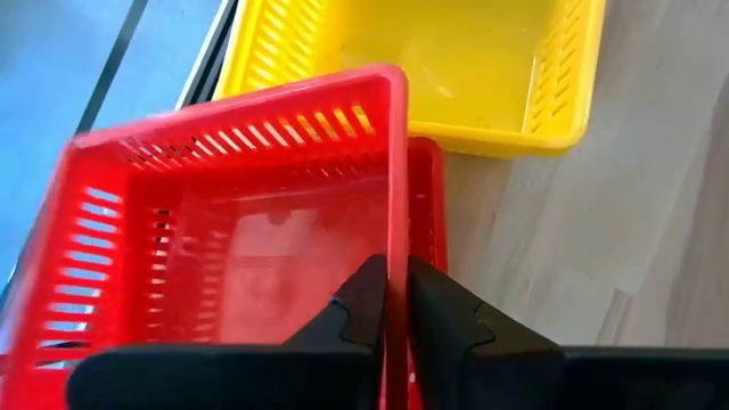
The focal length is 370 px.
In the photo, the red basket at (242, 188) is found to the left of the gripper.
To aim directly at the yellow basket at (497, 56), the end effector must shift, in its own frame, up.
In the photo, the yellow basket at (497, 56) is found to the right of the gripper.
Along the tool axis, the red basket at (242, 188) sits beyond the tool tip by 3.0 in.
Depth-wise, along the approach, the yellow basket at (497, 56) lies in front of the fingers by 6.5 in.
